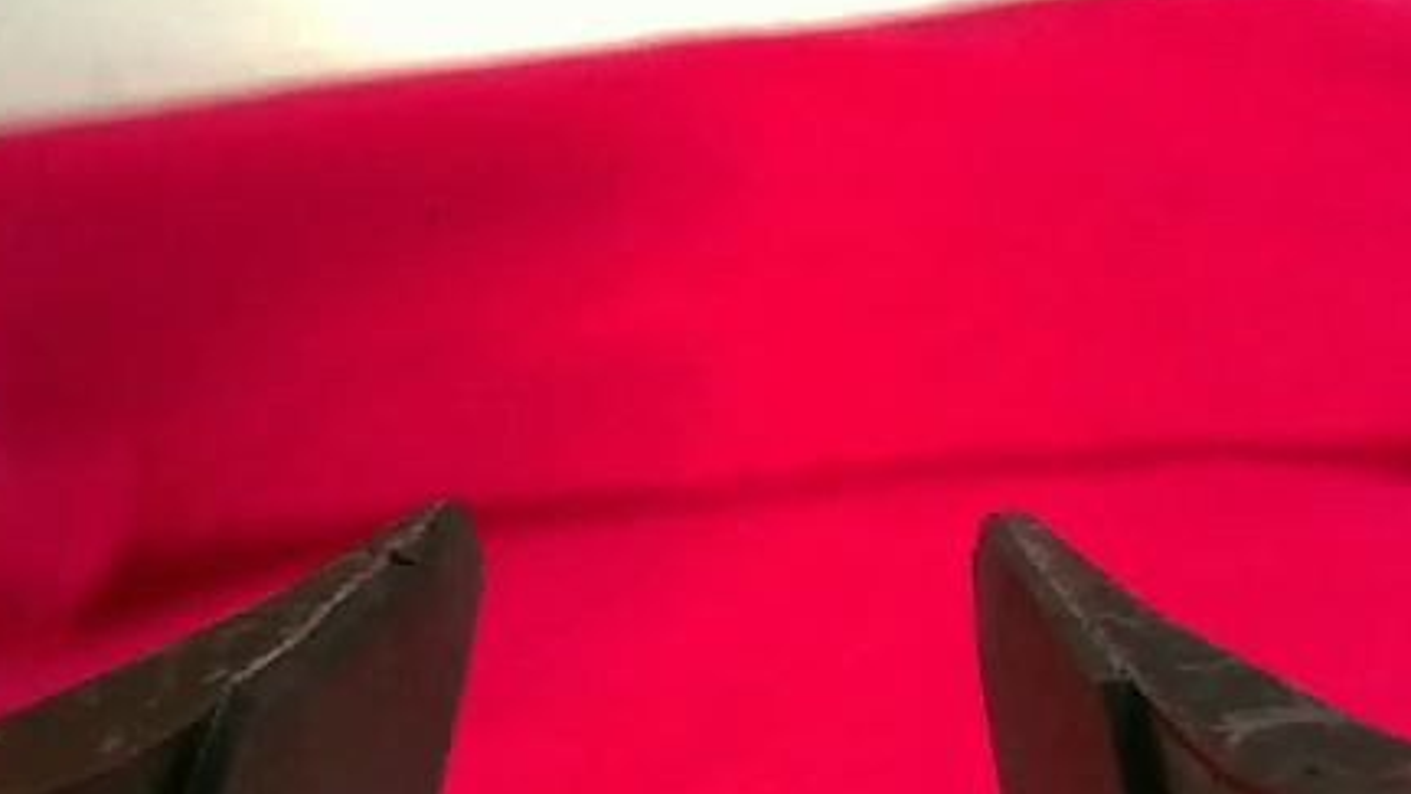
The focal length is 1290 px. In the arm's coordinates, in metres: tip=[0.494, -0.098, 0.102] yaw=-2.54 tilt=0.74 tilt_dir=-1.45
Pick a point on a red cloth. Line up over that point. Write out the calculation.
Red cloth: at (1389, 315)
Spot straight below the gripper: (573, 399)
Offset right in the picture: about 0.176 m
Offset up in the picture: about 0.002 m
Picture right, in the arm's axes = (cos(yaw), sin(yaw)) = (cos(-2.54), sin(-2.54)) = (-0.824, -0.566)
Picture up, in the arm's axes = (-sin(yaw), cos(yaw)) = (0.566, -0.824)
Move = offset right * picture right + offset up * picture up = 0.176 * (-0.824, -0.566) + 0.002 * (0.566, -0.824) = (-0.144, -0.101) m
Target = tip + move = (0.494, -0.098) + (-0.144, -0.101) = (0.350, -0.199) m
Length of the move = sqrt((-0.144)^2 + (-0.101)^2) = 0.176 m
Already lined up (within 0.02 m)? 0.176 >= 0.02, so no
